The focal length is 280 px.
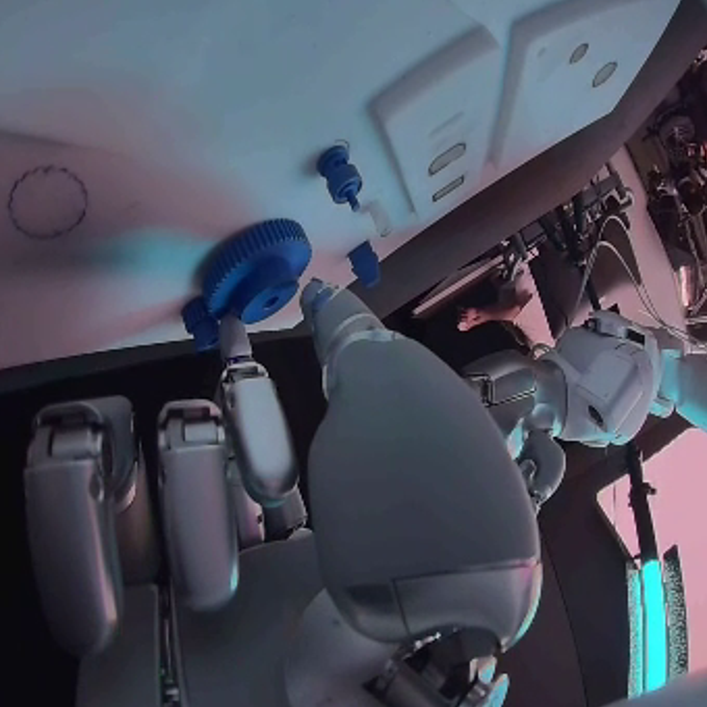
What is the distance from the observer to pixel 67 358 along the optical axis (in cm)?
10.1

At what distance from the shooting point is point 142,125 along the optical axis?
5.2 cm

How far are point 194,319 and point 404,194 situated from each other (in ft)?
0.467

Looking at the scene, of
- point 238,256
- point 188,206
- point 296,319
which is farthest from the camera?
point 296,319

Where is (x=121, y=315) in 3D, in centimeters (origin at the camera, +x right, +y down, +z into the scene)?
(-11.4, -1.7, 10.9)

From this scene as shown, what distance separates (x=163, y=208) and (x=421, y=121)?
0.343ft

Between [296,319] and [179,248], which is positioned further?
[296,319]

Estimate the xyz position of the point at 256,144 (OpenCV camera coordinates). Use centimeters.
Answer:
(-3.1, -5.8, 8.4)

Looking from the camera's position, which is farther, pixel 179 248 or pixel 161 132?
pixel 179 248

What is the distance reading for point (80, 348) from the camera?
103mm

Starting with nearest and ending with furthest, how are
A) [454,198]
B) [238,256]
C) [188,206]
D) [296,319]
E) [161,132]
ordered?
[161,132], [188,206], [238,256], [454,198], [296,319]

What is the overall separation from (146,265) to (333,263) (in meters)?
0.145

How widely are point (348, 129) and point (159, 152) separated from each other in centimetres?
7.1

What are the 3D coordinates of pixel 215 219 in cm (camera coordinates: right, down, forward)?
(-5.6, -4.6, 10.2)

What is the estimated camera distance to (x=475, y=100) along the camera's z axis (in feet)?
0.343

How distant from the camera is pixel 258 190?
4.10 inches

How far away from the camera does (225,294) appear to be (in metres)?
0.132

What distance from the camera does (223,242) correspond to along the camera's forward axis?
0.387 feet

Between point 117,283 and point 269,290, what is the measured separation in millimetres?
74

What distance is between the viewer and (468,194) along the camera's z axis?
0.212 meters

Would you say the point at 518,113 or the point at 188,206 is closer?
the point at 188,206

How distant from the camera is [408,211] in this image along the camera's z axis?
200 millimetres

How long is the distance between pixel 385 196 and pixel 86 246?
156 mm
